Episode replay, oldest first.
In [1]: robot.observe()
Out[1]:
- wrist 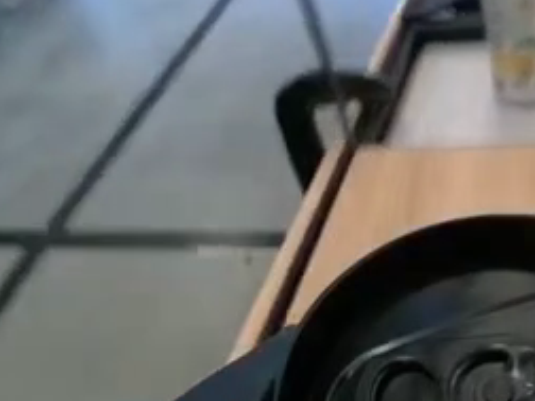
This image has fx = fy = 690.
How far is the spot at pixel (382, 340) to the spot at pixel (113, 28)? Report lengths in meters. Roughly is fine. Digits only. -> 2.6
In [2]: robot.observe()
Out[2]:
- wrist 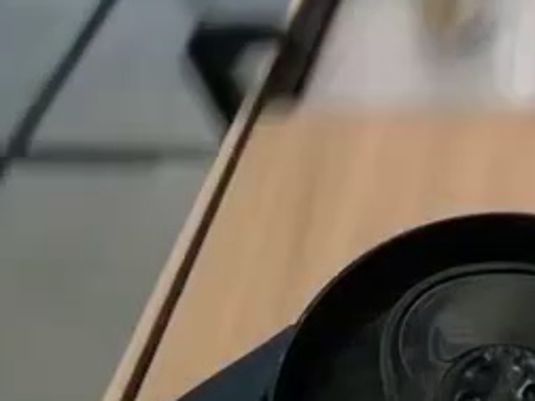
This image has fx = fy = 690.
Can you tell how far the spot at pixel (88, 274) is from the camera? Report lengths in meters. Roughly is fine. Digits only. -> 1.5
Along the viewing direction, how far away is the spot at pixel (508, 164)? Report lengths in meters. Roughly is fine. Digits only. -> 0.3
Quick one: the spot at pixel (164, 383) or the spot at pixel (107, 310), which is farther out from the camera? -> spot at pixel (107, 310)
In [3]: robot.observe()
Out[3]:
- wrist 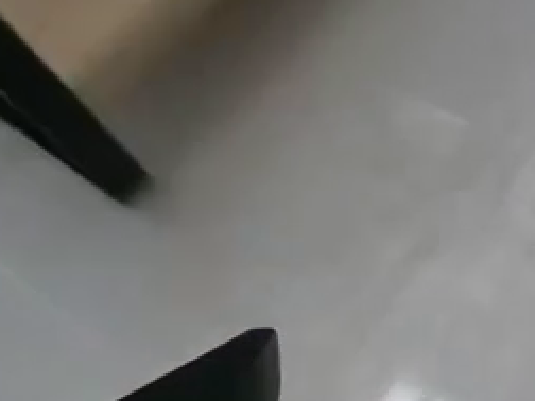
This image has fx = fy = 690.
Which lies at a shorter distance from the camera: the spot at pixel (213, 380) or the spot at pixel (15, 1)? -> spot at pixel (213, 380)
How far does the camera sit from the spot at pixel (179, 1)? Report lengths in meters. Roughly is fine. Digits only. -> 0.2
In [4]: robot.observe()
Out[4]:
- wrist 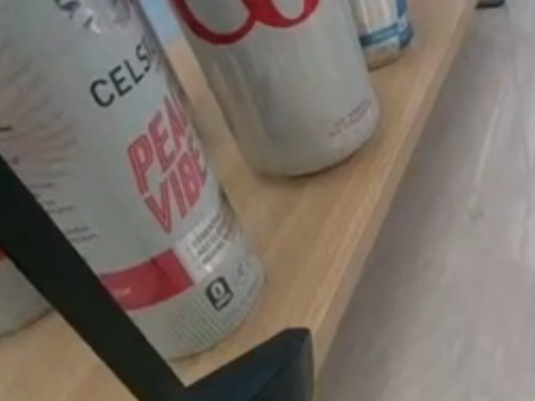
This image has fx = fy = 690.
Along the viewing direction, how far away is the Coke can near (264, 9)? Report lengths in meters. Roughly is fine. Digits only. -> 0.3
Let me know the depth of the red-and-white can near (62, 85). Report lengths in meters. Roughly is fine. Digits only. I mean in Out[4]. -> 0.2
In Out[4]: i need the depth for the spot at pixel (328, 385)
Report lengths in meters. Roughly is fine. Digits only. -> 0.3
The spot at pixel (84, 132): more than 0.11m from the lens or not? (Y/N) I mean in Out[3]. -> Y
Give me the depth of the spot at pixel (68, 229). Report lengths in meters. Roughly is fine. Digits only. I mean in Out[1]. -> 1.8
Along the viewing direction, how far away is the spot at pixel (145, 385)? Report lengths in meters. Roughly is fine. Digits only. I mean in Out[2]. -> 0.3
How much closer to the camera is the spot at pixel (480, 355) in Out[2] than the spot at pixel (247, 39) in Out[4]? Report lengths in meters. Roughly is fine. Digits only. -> 0.2
